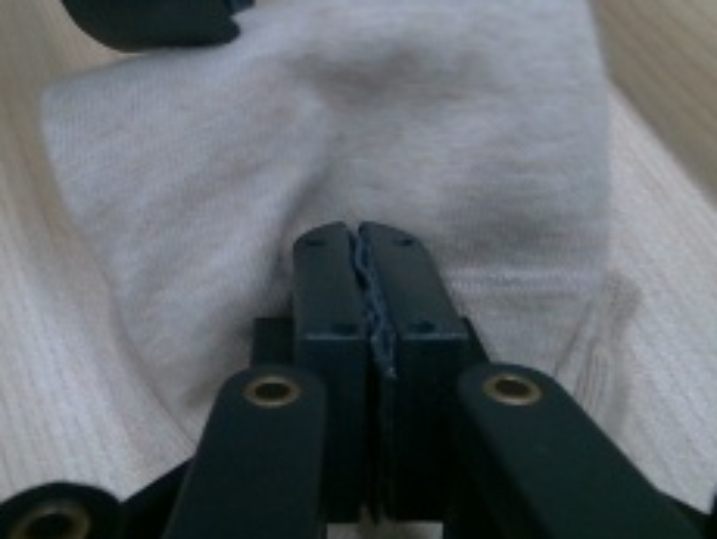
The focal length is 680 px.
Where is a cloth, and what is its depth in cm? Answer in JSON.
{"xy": [400, 104], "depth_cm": 8.8}
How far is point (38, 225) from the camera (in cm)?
13.5
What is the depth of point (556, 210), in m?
0.086
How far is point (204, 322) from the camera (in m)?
0.087
